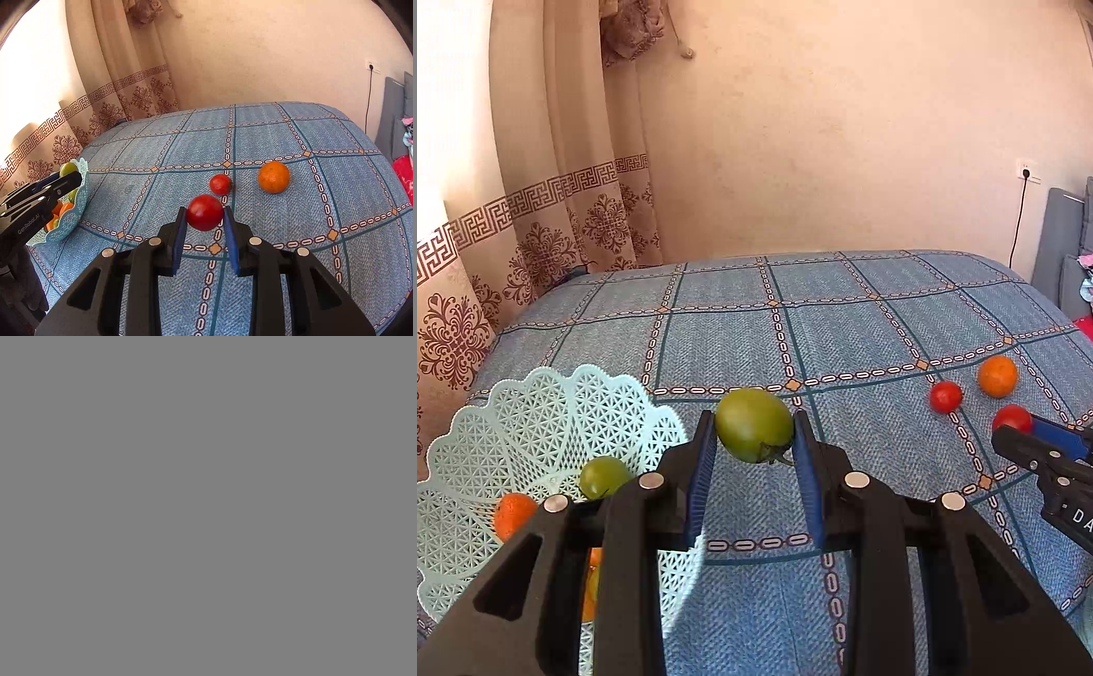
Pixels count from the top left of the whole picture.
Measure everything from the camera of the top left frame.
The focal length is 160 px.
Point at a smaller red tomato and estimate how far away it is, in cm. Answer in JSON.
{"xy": [220, 184], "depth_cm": 18.7}
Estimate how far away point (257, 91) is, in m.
0.900
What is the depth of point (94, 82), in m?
0.467
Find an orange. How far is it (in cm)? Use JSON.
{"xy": [274, 176], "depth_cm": 16.4}
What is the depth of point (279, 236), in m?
0.137
